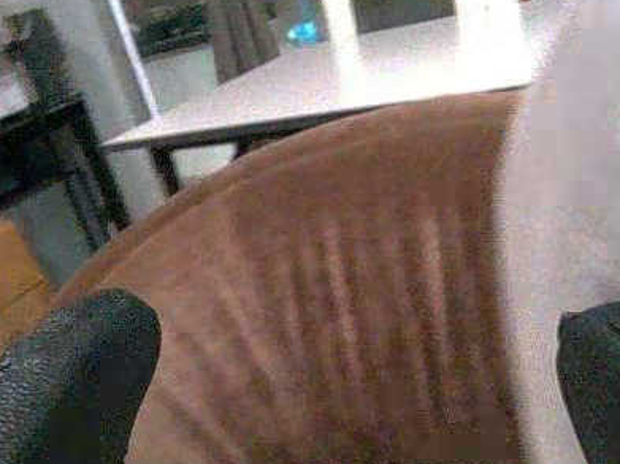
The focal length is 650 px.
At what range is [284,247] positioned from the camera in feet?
2.188

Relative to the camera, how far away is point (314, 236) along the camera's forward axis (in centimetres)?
66.2

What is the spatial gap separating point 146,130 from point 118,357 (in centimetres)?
97.9

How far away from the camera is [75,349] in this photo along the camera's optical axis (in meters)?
0.075

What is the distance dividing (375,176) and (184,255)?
21.0 centimetres

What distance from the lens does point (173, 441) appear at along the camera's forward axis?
0.617 m

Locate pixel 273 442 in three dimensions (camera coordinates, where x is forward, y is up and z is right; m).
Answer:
(0.666, -0.222, -0.038)

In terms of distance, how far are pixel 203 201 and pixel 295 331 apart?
17.2 centimetres

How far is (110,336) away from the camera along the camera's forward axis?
0.263 feet

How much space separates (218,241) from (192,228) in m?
0.031

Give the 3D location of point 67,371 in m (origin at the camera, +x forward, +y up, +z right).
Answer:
(0.071, -0.016, -0.027)

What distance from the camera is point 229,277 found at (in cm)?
66.4

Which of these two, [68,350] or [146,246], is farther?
[146,246]

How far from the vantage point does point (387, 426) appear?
0.653m

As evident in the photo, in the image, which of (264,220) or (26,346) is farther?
(264,220)

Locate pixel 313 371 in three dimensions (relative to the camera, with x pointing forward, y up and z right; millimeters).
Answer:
(659, -144, 3)

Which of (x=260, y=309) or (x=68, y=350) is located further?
(x=260, y=309)

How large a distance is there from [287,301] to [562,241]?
556mm

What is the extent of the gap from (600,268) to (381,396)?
56.7cm

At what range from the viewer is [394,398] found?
0.643m

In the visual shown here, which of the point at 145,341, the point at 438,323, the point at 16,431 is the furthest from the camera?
the point at 438,323

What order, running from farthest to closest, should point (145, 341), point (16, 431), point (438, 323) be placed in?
point (438, 323)
point (145, 341)
point (16, 431)

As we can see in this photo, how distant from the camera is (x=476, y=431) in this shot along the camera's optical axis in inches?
24.49
